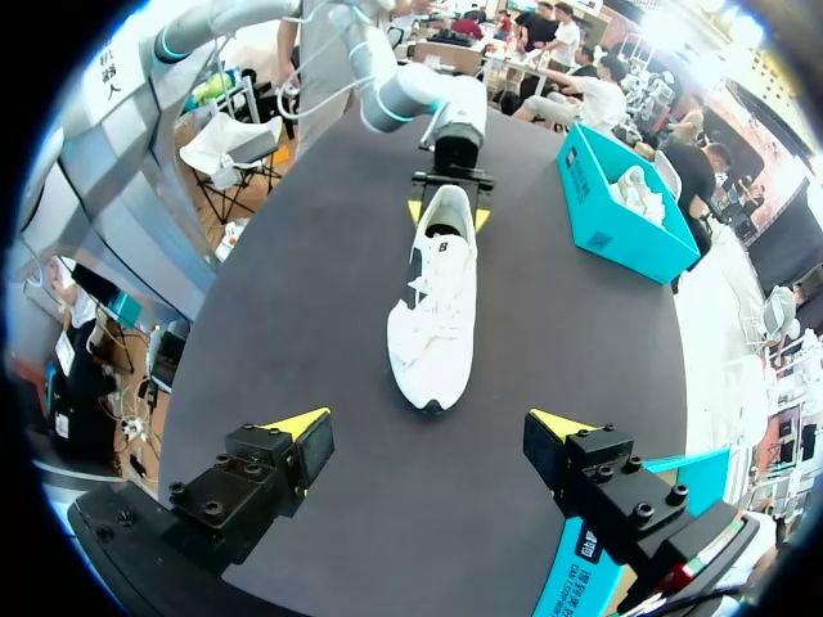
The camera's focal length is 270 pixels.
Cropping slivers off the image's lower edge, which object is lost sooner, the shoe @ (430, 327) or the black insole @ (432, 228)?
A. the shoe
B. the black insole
A
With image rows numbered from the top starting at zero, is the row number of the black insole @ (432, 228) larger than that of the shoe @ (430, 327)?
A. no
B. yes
A
